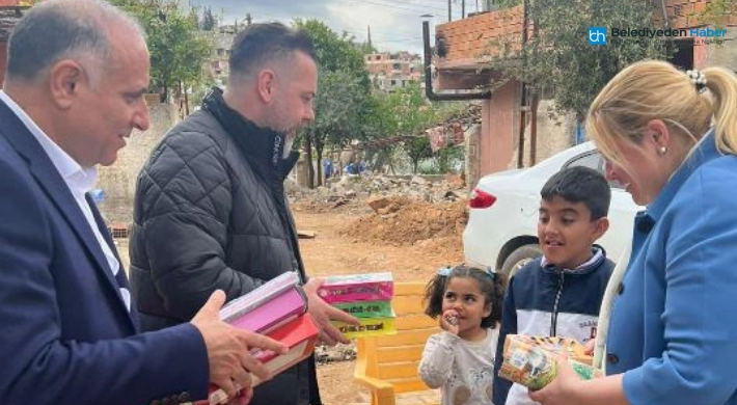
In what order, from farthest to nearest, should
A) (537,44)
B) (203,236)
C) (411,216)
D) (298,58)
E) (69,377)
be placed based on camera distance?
(411,216), (537,44), (298,58), (203,236), (69,377)

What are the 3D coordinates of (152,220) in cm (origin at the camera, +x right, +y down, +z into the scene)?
(-62, 5, 204)

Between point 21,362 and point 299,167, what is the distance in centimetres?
2663

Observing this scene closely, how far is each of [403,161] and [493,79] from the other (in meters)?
18.7

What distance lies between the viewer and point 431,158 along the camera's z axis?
33.9 meters

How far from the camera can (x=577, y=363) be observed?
5.55 feet

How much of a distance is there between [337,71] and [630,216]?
72.5 feet

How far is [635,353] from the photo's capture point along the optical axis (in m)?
1.55

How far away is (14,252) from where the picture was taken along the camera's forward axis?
119cm

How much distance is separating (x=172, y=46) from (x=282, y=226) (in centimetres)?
1499

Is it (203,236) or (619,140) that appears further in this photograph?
(203,236)

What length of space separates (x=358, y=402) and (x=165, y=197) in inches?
117

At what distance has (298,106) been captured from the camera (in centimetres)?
238

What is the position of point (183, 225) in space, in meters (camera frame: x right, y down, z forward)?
(-0.52, 0.07, 2.01)

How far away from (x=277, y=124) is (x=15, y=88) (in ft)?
3.36

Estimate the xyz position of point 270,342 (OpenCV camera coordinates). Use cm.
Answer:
(-22, 31, 157)

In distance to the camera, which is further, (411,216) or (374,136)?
(374,136)

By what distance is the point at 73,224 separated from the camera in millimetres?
1359

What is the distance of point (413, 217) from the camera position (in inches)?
547

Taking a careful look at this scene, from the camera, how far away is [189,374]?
138 cm

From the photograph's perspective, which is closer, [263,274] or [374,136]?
[263,274]

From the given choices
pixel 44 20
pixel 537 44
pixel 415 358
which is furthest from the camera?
pixel 537 44

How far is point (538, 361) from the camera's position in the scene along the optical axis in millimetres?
1630
